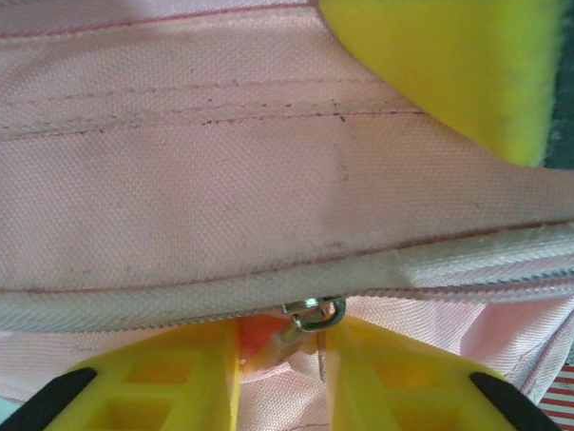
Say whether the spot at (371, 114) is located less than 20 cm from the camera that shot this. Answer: yes
